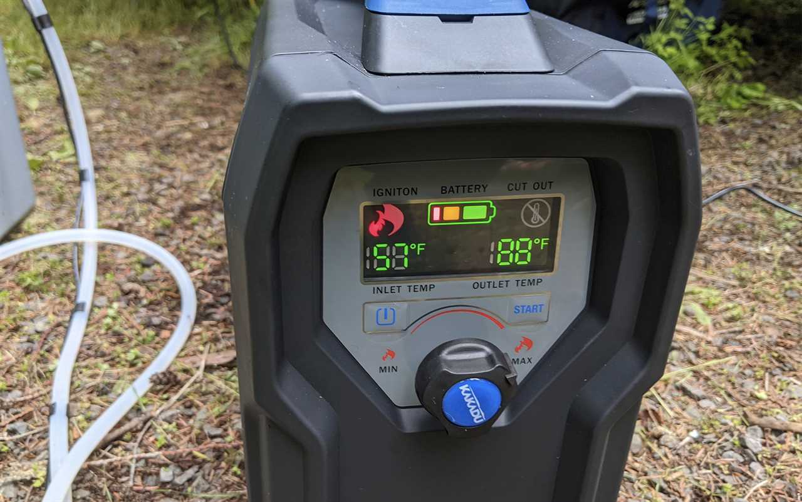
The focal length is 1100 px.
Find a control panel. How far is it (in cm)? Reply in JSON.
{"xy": [455, 264], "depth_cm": 45.8}
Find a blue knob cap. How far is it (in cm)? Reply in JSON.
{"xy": [472, 402], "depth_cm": 44.8}
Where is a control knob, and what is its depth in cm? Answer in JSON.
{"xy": [466, 385], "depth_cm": 44.7}
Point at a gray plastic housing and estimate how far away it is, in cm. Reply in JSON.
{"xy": [452, 44], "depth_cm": 43.1}
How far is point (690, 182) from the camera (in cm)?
42.5
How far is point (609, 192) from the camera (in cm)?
44.8
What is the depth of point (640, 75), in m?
0.415
